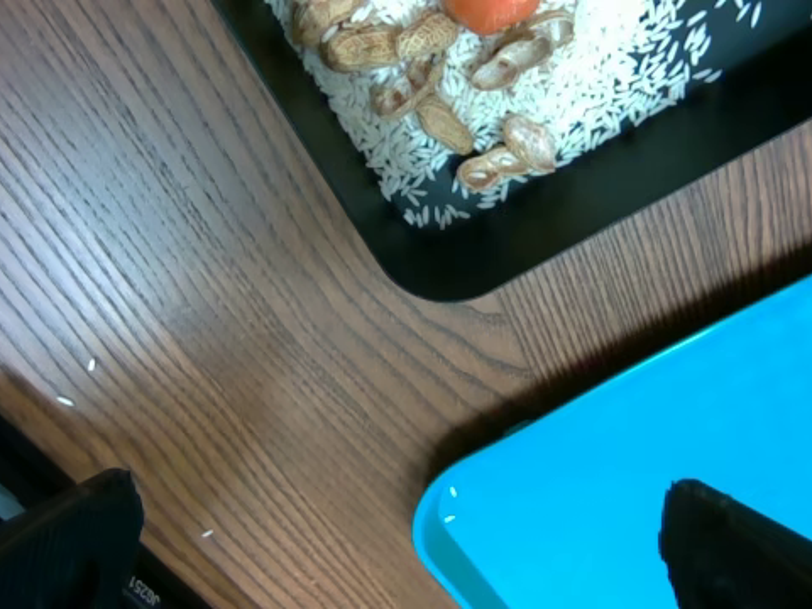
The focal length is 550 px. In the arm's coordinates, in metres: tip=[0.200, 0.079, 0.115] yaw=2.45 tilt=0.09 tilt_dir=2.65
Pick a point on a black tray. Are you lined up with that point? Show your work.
Black tray: pixel (804, 66)
Spot straight below the gripper: (372, 257)
Error right in the picture ≈ 0.135 m
Error up in the picture ≈ 0.068 m
Picture right, in the arm's axes = (cos(yaw), sin(yaw)) = (cos(2.45), sin(2.45)) = (-0.770, 0.638)
Picture up, in the arm's axes = (-sin(yaw), cos(yaw)) = (-0.638, -0.770)
Move = error right × picture right + error up × picture up = 0.135 × (-0.770, 0.638) + 0.068 × (-0.638, -0.770) = (-0.147, 0.034) m
Target = tip + move = (0.200, 0.079) + (-0.147, 0.034) = (0.053, 0.113) m
Length of the move = √((-0.147)² + 0.034²) = 0.151 m
Lined up (within 0.02 m)? 0.151 ≥ 0.02, so no
